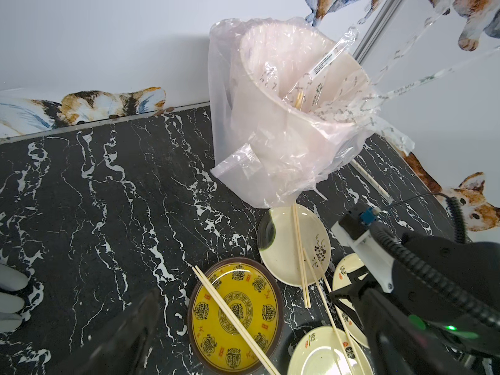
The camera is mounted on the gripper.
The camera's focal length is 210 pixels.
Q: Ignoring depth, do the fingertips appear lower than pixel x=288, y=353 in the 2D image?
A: No.
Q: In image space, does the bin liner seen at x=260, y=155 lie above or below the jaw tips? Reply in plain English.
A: In the 2D image, the bin liner seen at x=260, y=155 is above the jaw tips.
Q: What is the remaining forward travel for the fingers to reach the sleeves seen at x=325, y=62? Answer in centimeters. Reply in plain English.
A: The sleeves seen at x=325, y=62 lies ahead of the gripper tips, along the gripper axis, by 30.3 centimeters.
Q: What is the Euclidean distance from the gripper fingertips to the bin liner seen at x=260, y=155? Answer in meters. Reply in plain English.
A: The distance separating the bin liner seen at x=260, y=155 from the fingertips is 0.187 meters.
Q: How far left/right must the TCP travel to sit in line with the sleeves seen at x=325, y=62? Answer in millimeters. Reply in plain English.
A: Seen from the wrist camera, the sleeves seen at x=325, y=62 is offset from the fingertips by 98 millimeters to the right.
